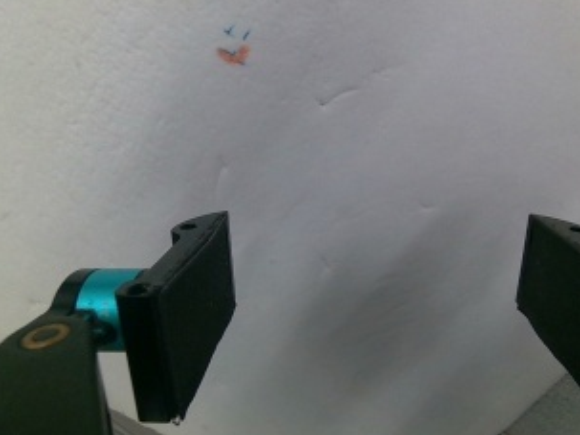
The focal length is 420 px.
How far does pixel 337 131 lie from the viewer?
0.12m

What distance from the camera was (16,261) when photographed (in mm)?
153

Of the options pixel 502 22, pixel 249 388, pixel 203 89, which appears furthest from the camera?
pixel 249 388

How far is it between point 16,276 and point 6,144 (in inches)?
1.80

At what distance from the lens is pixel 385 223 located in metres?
0.12

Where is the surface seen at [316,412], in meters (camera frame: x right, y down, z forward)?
(0.010, 0.069, 0.146)

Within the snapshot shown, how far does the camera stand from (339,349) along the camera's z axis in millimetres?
138

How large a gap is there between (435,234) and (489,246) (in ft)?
0.06

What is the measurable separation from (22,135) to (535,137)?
0.513ft

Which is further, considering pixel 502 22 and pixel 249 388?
pixel 249 388

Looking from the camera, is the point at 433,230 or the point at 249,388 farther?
the point at 249,388

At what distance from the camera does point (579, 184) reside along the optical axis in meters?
0.11

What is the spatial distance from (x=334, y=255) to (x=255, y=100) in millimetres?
53

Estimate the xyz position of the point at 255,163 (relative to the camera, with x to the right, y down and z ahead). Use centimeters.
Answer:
(-1.0, -1.6, 12.8)

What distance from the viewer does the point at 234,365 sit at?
0.15m

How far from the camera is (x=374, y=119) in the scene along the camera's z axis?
118 mm

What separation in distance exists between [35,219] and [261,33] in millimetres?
97

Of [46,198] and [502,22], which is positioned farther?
[46,198]

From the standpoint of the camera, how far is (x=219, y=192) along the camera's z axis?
133mm

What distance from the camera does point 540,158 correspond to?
112 millimetres

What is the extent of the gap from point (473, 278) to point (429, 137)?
46 millimetres

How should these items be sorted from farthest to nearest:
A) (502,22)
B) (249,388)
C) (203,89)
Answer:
(249,388) → (203,89) → (502,22)

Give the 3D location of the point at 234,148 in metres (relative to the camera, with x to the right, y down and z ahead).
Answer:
(-0.016, -0.021, 0.128)
